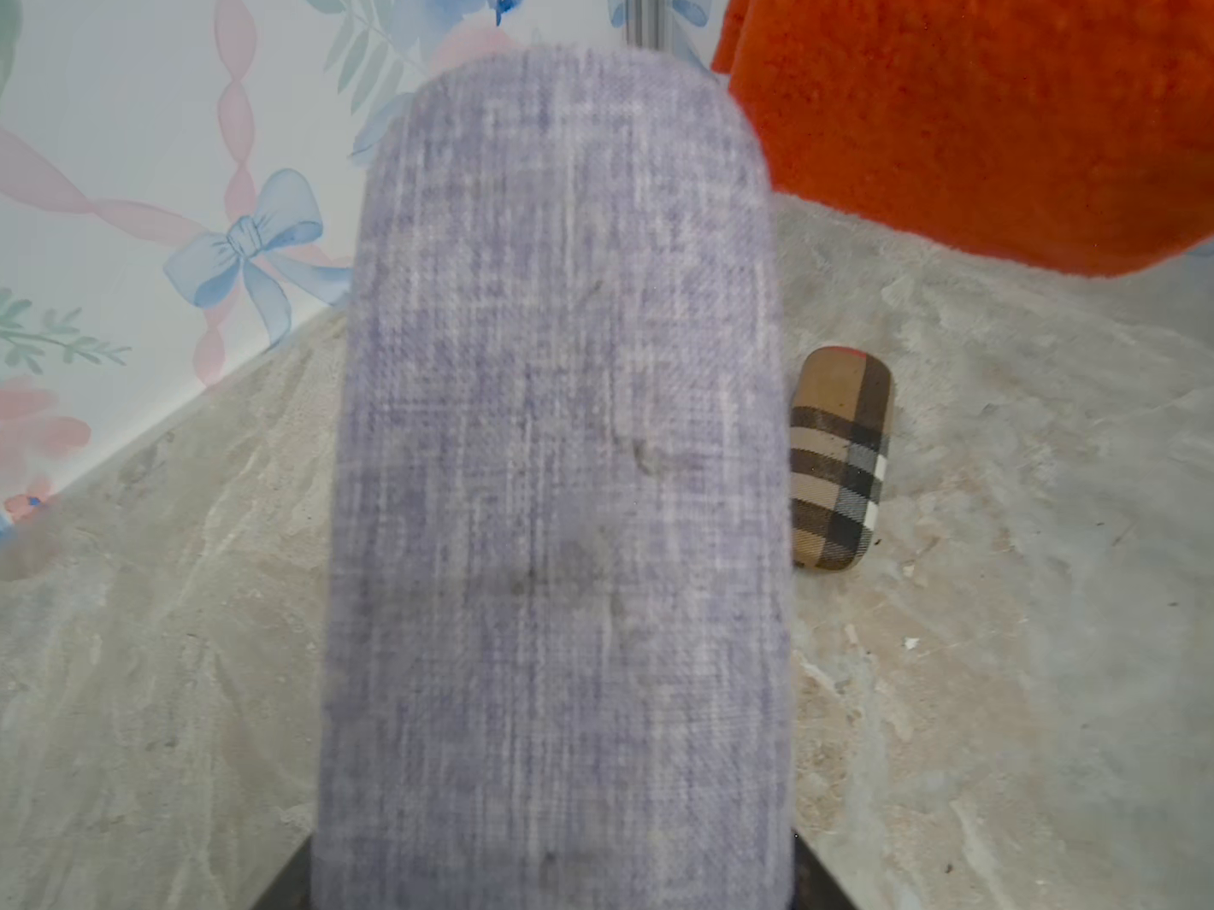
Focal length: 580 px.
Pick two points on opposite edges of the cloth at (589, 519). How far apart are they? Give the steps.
True size ≈ 5.4 cm
Edge pixels: (333, 519), (787, 519)
Apparent size = 787 − 333 = 454 px
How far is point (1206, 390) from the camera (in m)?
0.378
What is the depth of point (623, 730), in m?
0.062
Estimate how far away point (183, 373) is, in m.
0.520
